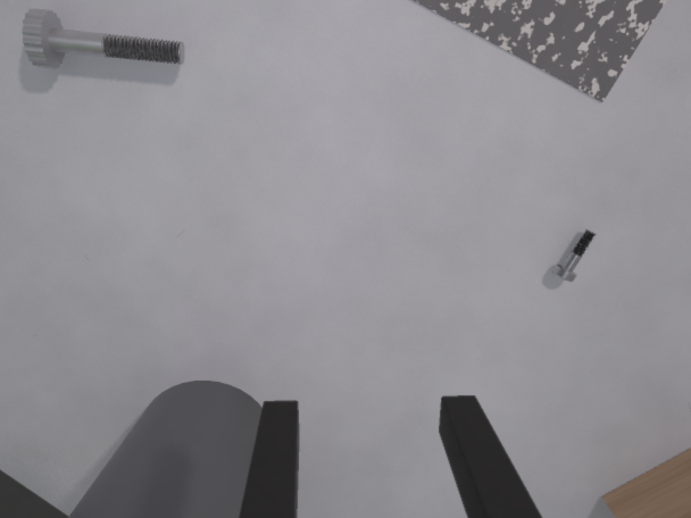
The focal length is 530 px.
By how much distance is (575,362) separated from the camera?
25.3 cm

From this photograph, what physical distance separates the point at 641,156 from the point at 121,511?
23.1cm

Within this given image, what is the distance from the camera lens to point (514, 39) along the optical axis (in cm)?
19.9

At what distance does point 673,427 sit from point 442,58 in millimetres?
215

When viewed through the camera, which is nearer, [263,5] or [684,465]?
[263,5]

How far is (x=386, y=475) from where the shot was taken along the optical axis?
27.0 centimetres

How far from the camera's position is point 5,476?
121.6cm

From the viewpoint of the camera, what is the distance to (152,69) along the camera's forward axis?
194 millimetres

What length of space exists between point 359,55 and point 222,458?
158mm

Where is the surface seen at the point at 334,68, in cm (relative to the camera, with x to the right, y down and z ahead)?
(-0.4, -7.2, 19.9)

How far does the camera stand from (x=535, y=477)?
27.7cm

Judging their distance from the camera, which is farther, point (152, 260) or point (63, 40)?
point (152, 260)

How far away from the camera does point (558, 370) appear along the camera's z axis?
254 millimetres

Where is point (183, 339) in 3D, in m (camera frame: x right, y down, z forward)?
(-0.073, 0.036, 0.235)

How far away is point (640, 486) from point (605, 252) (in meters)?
0.130

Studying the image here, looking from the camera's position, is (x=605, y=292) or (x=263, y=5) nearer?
(x=263, y=5)

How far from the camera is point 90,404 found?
244 millimetres
